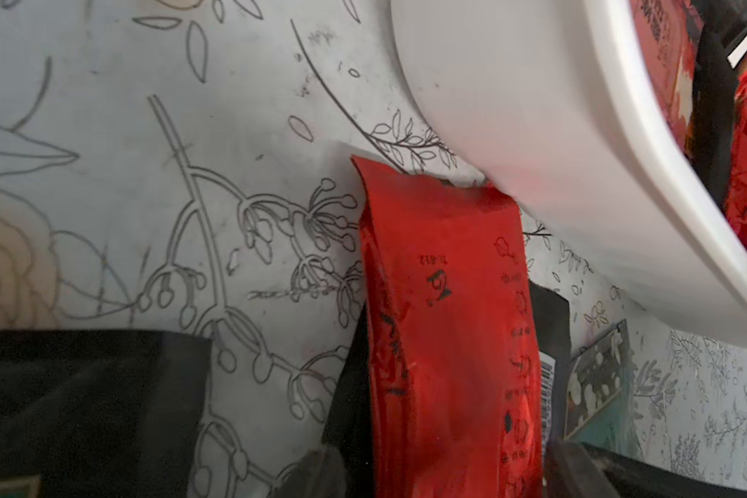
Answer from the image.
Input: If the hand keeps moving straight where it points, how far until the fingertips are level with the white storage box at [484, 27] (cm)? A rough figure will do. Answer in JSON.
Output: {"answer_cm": 3}
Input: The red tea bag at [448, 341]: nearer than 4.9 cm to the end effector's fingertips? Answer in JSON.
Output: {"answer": true}
